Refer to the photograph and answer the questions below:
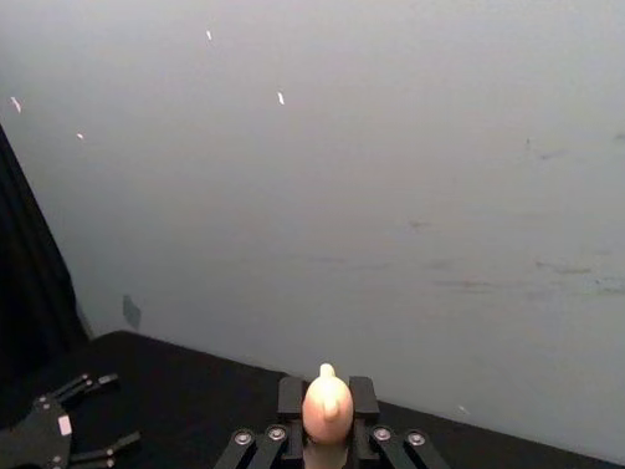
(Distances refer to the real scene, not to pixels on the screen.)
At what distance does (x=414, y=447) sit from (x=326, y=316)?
45.8 cm

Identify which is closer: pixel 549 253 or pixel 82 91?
pixel 549 253

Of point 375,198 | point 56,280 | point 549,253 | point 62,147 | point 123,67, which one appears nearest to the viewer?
point 549,253

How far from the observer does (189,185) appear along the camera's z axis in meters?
0.650

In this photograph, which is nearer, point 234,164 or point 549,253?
point 549,253

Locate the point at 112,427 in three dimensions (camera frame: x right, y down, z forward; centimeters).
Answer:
(-26.9, 25.9, 64.8)

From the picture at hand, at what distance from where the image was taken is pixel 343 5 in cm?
42.5

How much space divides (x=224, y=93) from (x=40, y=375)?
2.030 feet

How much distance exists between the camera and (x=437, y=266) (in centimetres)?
46.8

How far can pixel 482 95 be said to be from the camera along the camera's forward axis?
1.261 feet

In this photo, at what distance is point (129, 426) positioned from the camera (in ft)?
2.086

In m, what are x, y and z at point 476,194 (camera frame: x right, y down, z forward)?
(0.139, -0.034, 0.418)

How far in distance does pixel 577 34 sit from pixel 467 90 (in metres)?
0.083

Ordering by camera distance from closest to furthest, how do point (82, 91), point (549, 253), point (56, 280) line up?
point (549, 253) < point (82, 91) < point (56, 280)

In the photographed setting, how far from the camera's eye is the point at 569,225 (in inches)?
15.05

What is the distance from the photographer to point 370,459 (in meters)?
0.131

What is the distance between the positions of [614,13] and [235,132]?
375 mm

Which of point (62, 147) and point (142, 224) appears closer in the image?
point (142, 224)

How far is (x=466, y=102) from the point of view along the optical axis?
0.394m

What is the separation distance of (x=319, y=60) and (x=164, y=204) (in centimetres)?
34.9

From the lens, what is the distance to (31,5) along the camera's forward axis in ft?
2.348

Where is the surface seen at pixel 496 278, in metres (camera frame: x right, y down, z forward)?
(0.163, 0.039, 0.436)

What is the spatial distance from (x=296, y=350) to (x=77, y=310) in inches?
24.58
